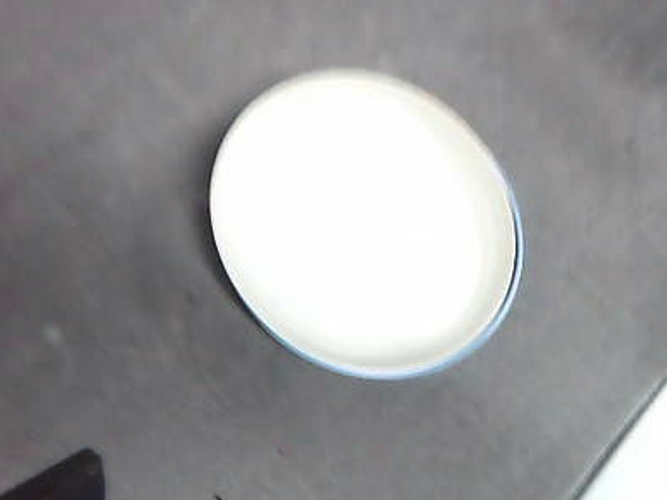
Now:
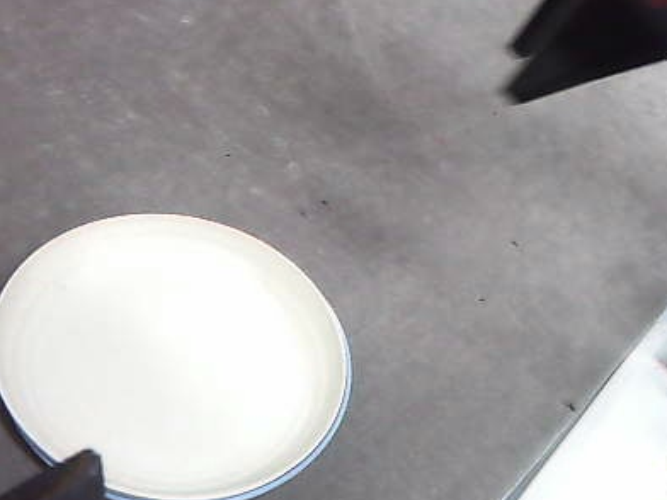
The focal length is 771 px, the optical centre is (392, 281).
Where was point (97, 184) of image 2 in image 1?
[178, 114]
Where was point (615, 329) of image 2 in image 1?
out of view
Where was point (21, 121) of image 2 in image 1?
[87, 35]
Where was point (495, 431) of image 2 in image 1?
[594, 385]
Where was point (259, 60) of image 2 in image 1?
out of view
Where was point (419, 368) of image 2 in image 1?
[518, 318]
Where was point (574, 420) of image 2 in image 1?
out of view
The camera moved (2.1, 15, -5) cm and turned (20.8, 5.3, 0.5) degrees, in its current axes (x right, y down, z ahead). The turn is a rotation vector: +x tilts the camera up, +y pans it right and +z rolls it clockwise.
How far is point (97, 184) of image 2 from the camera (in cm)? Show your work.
In image 1: (178, 114)
Lens distortion: small
With the camera's turn undone = (178, 114) rotated by (-20.8, -5.3, -0.5) degrees = (101, 399)
Parallax in y = 399 - 184 = 215 px
Pixels from centre = 399 - 281 = 118 px
Depth = (focal length * move down - pixels from centre * move ahead) / parallax = (771 * 15 - 118 * (-5)) / 215 = (11565 - (-590)) / 215 = 12155 / 215 = 56.5 cm
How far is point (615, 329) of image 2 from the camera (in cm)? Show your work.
In image 1: out of view, so can't triangulate
Depth ≈ 62.2 cm
